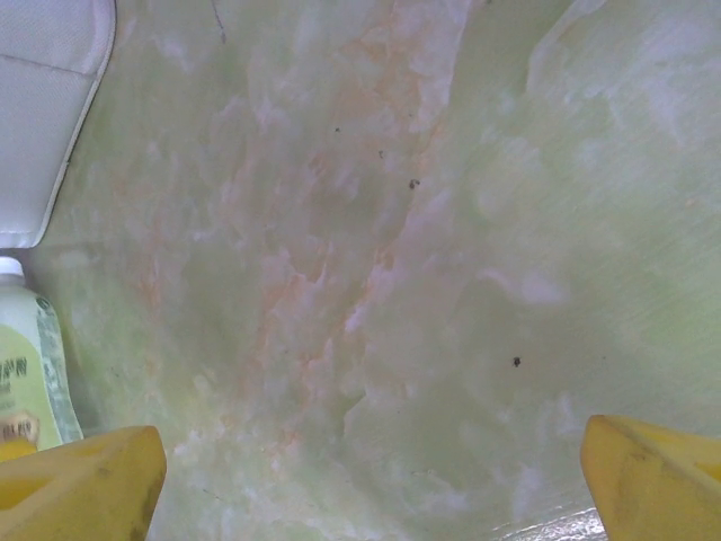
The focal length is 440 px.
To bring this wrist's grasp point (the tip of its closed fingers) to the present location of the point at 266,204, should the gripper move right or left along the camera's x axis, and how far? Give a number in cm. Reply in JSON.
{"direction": "left", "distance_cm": 4.7}

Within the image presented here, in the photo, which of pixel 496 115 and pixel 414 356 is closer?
pixel 496 115

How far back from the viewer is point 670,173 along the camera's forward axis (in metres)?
0.117

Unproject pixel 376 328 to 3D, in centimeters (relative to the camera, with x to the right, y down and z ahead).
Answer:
(0.5, 2.3, 17.9)

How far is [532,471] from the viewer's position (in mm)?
149

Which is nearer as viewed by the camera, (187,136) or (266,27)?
(266,27)

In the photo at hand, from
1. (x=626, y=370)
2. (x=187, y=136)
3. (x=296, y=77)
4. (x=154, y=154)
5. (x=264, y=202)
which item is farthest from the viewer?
(x=154, y=154)

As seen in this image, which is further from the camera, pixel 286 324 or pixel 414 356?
pixel 286 324

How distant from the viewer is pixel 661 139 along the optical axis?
0.117m

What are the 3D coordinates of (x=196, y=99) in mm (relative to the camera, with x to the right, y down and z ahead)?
(-86, -89, 226)

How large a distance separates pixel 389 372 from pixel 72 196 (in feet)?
0.933

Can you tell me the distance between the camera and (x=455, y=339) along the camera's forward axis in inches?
6.27

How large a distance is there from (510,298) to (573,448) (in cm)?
5.2

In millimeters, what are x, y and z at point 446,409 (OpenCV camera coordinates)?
(31, 52, 165)

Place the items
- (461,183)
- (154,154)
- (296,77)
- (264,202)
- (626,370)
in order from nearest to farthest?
(626,370) < (461,183) < (296,77) < (264,202) < (154,154)

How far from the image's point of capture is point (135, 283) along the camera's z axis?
11.20 inches

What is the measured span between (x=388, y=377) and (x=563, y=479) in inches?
2.80

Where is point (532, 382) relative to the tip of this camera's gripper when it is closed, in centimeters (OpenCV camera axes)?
(5.4, 0.1, 5.2)

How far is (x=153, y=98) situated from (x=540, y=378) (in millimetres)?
245

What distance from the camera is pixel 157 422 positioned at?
0.959 ft

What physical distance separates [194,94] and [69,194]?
0.549 ft

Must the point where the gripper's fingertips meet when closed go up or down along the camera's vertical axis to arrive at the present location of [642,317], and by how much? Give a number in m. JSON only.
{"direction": "up", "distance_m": 0.023}

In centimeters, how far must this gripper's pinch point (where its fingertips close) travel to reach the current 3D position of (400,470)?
10.0

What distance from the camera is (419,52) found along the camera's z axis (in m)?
0.153

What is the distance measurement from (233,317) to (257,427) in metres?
0.060

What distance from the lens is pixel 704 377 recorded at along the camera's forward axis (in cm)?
11.8

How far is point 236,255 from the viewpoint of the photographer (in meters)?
0.223
